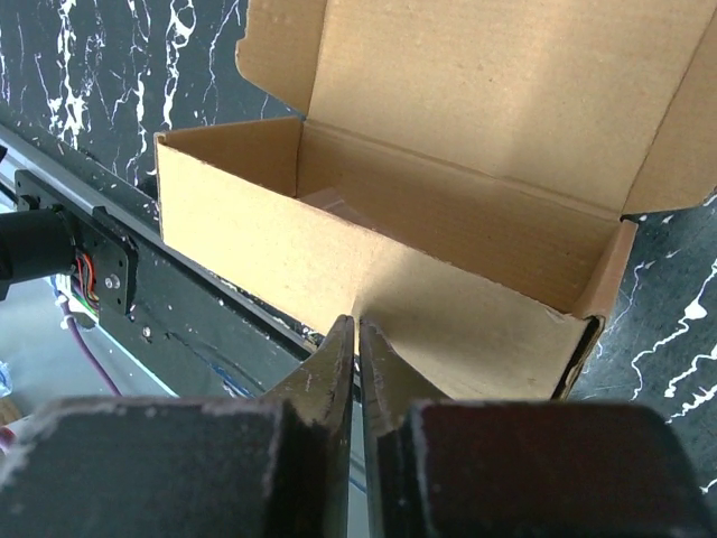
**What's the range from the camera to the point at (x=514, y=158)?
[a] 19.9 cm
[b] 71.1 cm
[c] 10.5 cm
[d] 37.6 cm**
a

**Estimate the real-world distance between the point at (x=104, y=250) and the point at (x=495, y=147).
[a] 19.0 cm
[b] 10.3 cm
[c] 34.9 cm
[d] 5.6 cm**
c

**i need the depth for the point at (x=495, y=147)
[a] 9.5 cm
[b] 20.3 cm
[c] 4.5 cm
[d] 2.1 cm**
b

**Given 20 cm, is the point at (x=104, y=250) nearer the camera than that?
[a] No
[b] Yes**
a

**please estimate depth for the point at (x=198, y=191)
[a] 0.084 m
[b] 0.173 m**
b

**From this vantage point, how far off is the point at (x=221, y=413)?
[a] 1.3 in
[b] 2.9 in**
a

